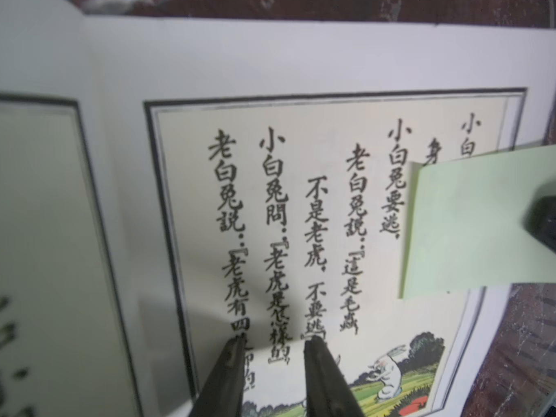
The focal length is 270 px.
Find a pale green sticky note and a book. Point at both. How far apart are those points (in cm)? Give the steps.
Pale green sticky note: pixel (471, 248), depth ≈ 11.8 cm
Book: pixel (145, 182), depth ≈ 7.4 cm
Gap across the image ≈ 12.3 cm
Depth gap = 11.8 - 7.4 = 4.4 cm
Straight-line distance = √(gap across the image² + depth gap²) = √(12.3² + 4.4²) = 13.1 cm
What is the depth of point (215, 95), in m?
0.077
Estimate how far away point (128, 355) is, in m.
0.077
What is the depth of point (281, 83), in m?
0.084
